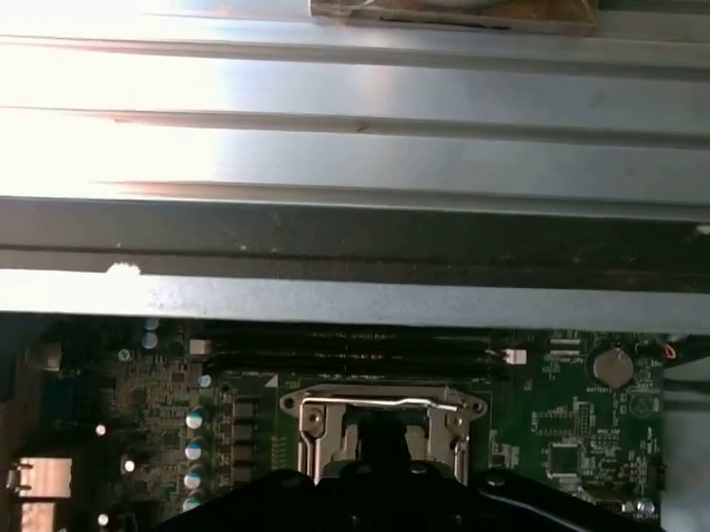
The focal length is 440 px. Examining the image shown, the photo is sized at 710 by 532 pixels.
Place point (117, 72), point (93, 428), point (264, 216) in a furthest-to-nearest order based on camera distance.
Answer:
point (117, 72), point (93, 428), point (264, 216)

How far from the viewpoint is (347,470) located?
116 mm

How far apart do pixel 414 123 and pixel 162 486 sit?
0.232 m

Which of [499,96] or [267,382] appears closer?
[267,382]

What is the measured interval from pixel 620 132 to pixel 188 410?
0.917ft

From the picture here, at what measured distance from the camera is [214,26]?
24.6 centimetres

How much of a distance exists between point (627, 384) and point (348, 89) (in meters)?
0.216

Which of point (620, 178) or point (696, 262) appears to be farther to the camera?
point (620, 178)

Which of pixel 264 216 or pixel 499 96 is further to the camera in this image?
pixel 499 96

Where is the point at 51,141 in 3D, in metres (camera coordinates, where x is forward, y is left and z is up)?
(0.242, 0.167, 0.072)

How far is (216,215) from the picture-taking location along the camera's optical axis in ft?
0.227

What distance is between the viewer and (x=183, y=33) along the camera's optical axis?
0.804ft

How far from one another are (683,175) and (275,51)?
24.3 cm

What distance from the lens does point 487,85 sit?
248 mm

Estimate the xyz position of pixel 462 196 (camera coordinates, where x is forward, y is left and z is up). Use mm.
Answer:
(246, -61, 42)

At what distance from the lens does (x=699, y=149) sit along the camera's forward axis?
250 mm

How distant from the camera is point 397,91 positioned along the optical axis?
0.248m

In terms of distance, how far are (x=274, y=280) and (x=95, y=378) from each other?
192mm

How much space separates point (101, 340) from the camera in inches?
8.51

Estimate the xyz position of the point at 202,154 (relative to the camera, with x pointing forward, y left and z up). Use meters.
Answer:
(0.245, 0.084, 0.065)

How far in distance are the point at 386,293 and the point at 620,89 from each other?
10.08 inches

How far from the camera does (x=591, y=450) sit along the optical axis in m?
0.221

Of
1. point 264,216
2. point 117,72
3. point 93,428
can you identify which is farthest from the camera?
point 117,72
